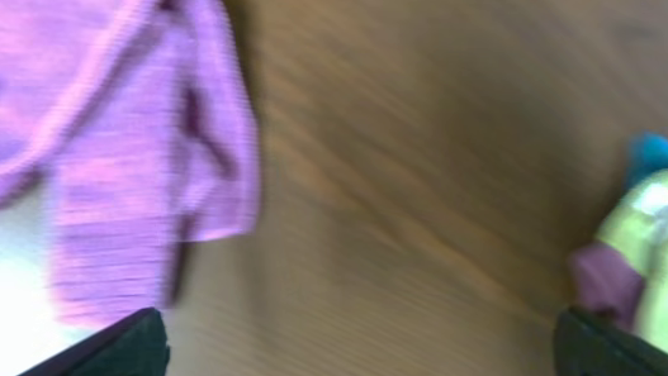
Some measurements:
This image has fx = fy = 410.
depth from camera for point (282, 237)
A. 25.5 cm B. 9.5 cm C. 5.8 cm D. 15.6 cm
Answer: A
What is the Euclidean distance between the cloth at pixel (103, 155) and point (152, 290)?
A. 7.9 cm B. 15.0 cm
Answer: A
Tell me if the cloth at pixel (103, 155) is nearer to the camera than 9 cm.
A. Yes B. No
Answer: B
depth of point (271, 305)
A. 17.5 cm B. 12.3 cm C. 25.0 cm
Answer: C
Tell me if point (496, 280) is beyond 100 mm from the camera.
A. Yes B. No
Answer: A
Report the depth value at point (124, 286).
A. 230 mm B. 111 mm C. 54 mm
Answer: A
